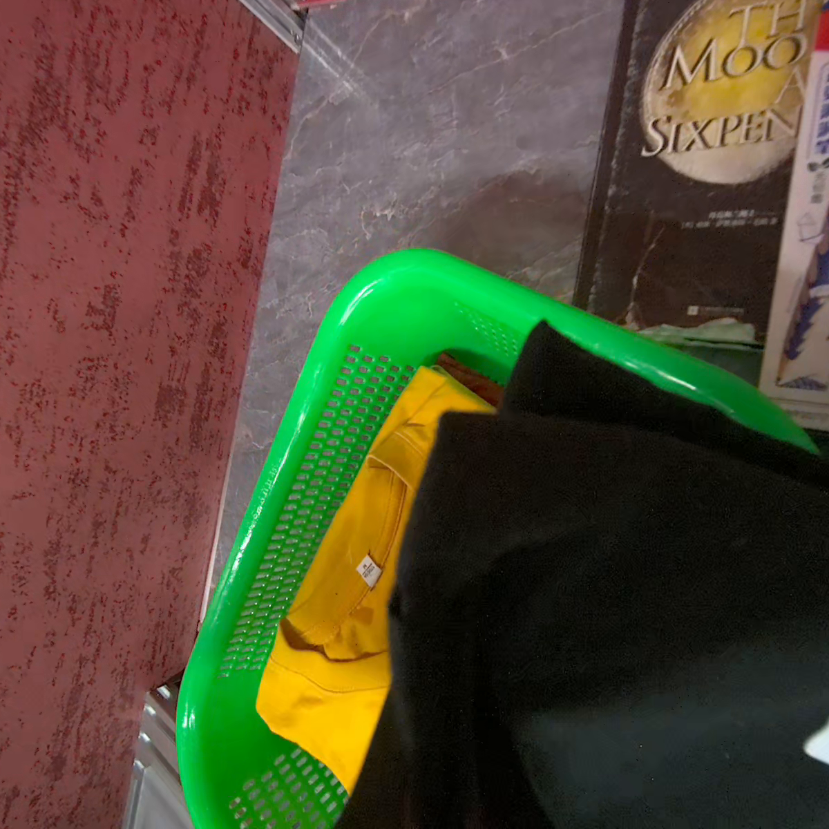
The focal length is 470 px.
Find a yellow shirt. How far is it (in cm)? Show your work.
Location: (326, 675)
Opposite edges: (302, 747), (440, 370)
Span in pixels = √((440 - 302)² + (747 - 370)²) = 401 px
Actual span ≈ 26.8 cm
Distance from the camera = focal length × actual span / span in pixels = 470 × 26.8 / 401 = 31.4 cm
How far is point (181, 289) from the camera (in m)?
0.485
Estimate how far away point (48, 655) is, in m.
0.440
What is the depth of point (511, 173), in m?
0.334
